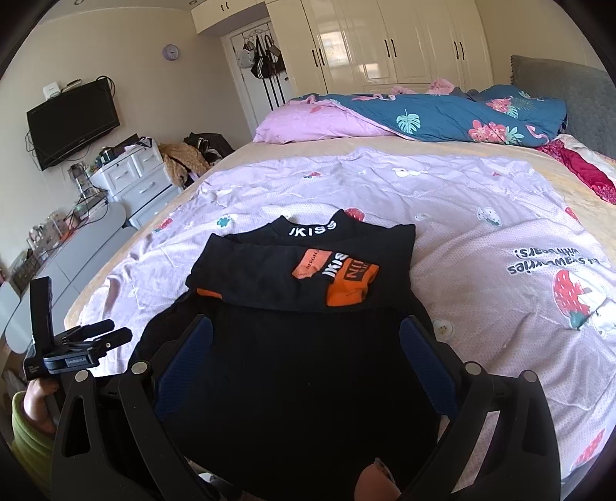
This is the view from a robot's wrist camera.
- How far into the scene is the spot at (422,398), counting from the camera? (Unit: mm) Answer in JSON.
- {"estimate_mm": 164}
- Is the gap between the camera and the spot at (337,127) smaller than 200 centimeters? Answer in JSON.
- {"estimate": true}
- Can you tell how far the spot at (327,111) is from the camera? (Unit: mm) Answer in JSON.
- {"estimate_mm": 1086}
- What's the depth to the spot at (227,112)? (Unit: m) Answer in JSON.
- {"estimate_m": 2.704}
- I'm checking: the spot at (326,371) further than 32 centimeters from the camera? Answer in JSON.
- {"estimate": false}
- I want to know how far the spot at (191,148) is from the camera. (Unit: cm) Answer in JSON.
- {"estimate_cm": 172.8}
